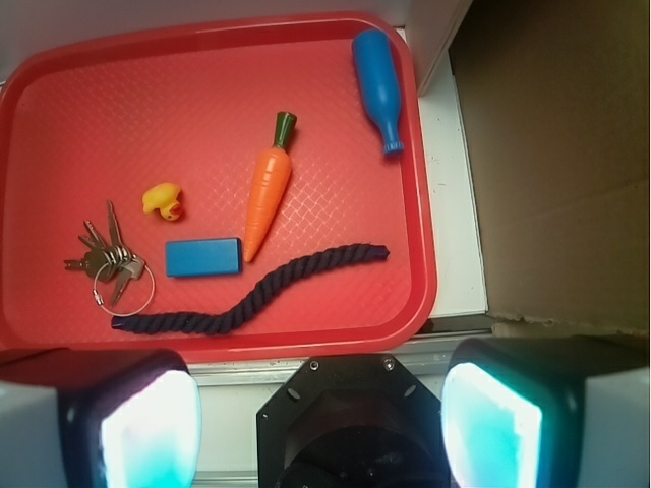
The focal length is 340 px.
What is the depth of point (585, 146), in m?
0.162
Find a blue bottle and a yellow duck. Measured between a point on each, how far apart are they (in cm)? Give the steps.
Blue bottle: at (379, 85), depth ≈ 27.1 cm
Yellow duck: at (162, 201), depth ≈ 26.8 cm
Gap in the image plane ≈ 20.1 cm
Depth gap = 27.1 − 26.8 = 0.3 cm
Total distance = √(gap in the image plane² + depth gap²) = √(20.1² + 0.3²) = 20.1 cm
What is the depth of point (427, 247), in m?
0.271
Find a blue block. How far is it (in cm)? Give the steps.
Position in the image: (203, 255)
Opposite edges: (166, 260), (241, 256)
Apparent size = √((241 − 166)² + (260 − 256)²) = 75 px
Real size ≈ 6.3 cm
Depth = focal length × real size / apparent size = 340 × 6.3 / 75 = 28.6 cm
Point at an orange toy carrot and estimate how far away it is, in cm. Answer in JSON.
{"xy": [267, 188], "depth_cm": 27.2}
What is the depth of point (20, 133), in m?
0.302
